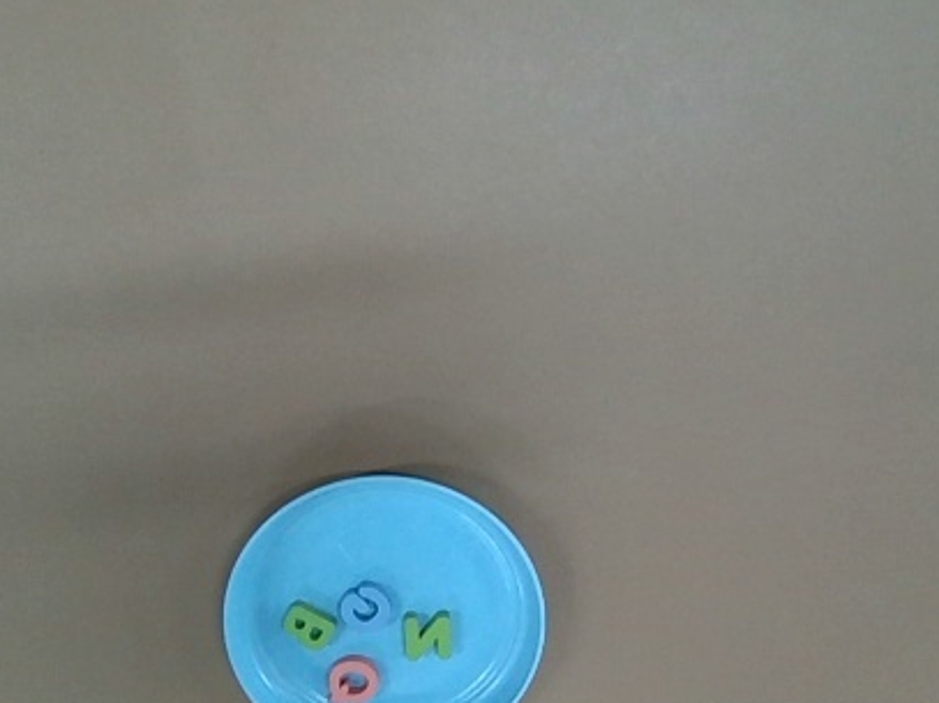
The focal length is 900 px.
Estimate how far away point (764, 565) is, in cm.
57.6
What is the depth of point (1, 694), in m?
0.578
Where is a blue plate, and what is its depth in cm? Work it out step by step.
Pixel: (384, 605)
Edges: (224, 620), (543, 620)
Span in pixels = 543 - 224 = 319 px
Physical span ≈ 19.6 cm
Distance from the camera = focal length × physical span / span in pixels = 900 × 19.6 / 319 = 55.3 cm
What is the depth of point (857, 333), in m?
0.540
